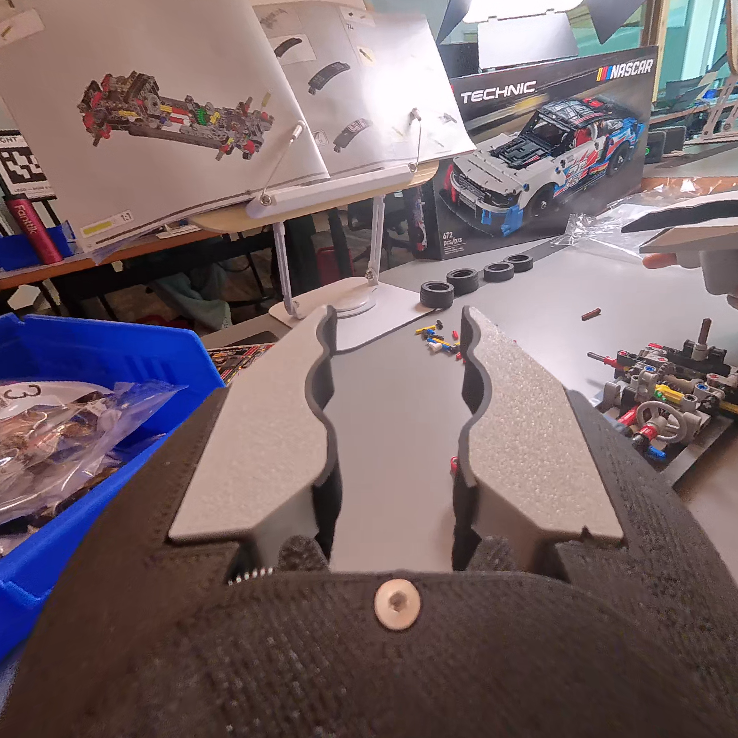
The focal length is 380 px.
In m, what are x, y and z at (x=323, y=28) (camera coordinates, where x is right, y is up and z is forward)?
(-0.049, 0.382, 0.406)

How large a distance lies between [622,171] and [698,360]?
52.3cm

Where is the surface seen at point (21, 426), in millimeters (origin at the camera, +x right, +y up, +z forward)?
(-230, -37, 278)

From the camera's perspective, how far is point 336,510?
217 mm

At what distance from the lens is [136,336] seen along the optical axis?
31.0 centimetres

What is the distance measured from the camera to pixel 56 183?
0.34 m

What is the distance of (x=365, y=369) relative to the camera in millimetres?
389

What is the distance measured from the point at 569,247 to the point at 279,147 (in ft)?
1.53

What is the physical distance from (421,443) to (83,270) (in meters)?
1.62

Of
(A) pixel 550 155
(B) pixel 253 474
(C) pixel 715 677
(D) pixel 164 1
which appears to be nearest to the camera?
(C) pixel 715 677

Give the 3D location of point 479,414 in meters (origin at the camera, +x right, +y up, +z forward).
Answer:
(0.026, -0.010, 0.086)

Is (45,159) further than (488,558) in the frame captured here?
Yes

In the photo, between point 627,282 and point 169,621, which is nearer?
point 169,621

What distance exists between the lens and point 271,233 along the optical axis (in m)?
1.70

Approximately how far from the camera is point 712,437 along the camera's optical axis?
0.22 metres

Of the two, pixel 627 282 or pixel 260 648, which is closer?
pixel 260 648

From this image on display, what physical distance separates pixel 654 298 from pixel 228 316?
83.46 inches

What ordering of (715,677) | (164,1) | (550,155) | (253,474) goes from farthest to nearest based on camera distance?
(550,155), (164,1), (253,474), (715,677)

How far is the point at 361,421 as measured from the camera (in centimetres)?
31.8

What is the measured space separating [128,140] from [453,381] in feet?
1.17

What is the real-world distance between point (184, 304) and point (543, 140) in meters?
1.83

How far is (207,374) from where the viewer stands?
11.25 inches

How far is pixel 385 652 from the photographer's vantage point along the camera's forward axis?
48 mm
